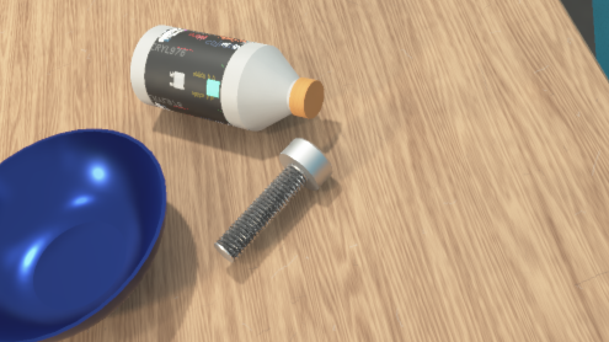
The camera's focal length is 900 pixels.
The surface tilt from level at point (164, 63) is 31°.
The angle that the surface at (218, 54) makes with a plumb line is 87°.
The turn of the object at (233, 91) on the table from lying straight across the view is 28°.
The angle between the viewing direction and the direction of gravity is 41°.
